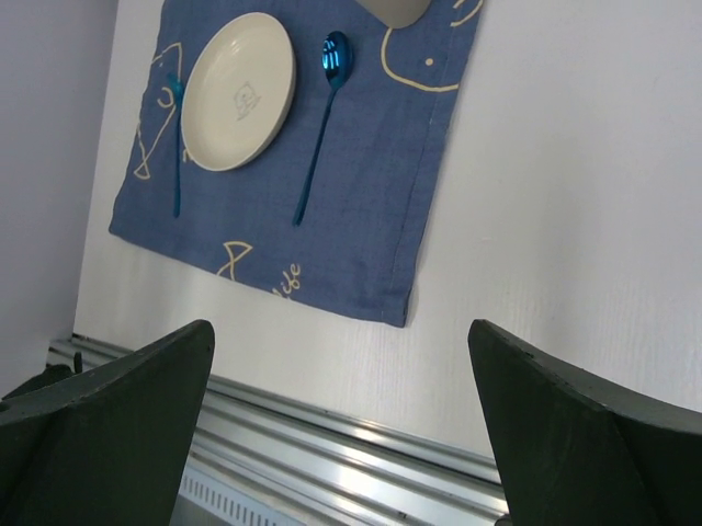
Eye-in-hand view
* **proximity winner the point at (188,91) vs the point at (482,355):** the point at (482,355)
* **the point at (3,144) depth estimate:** 72 cm
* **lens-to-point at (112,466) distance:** 8 cm
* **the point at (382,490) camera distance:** 39 cm
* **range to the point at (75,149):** 81 cm
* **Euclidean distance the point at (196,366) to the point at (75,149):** 86 cm
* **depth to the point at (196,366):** 13 cm
